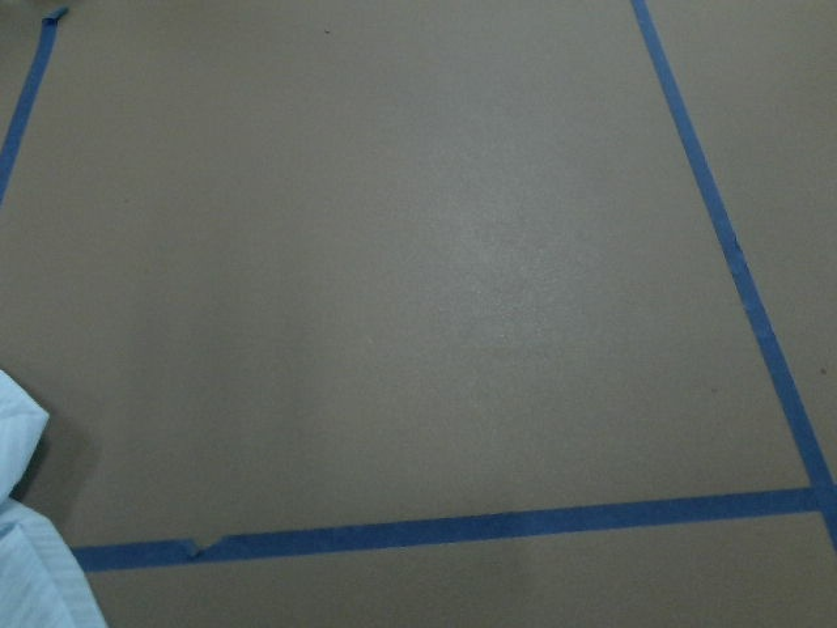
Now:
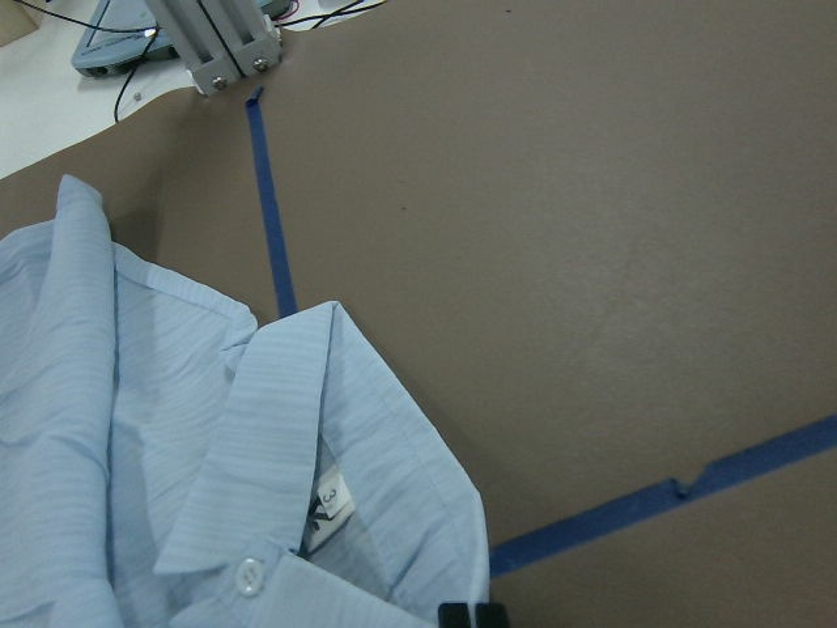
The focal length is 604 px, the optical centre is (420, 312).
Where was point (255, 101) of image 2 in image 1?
[54, 22]
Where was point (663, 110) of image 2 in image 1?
[387, 196]
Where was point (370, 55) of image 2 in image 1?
[186, 18]
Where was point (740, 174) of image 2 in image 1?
[406, 285]
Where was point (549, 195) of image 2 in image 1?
[253, 241]
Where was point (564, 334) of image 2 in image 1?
[189, 380]
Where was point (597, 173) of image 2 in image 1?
[302, 235]
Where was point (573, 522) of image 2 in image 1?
[100, 551]
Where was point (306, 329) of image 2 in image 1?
out of view
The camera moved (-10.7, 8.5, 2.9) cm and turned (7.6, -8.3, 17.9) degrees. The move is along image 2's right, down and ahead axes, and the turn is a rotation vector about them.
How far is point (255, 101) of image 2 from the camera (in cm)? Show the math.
In image 1: (54, 22)
Lens distortion: small
With the camera's turn undone = (54, 22) rotated by (-7.6, 8.3, -17.9) degrees = (125, 229)
Parallax in x = 125 − 255 = -130 px
Pixels from centre = 125 − 420 = -295 px
Depth = (focal length × move right − pixels from centre × move ahead) / parallax = (604 × (-10.7) − (-295) × 2.9) / (-130) = (-6462.8 − (-855.5)) / (-130) = -5607.3 / (-130) = 43.1 cm
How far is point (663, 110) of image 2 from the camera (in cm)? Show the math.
In image 1: (387, 196)
Lens distortion: small
With the camera's turn undone = (387, 196) rotated by (-7.6, 8.3, -17.9) degrees = (452, 278)
Parallax in x = 452 − 663 = -211 px
Pixels from centre = 452 − 420 = 32 px
Depth = (focal length × move right − pixels from centre × move ahead) / parallax = (604 × (-10.7) − 32 × 2.9) / (-211) = (-6462.8 − 92.8) / (-211) = -6555.6 / (-211) = 31.1 cm
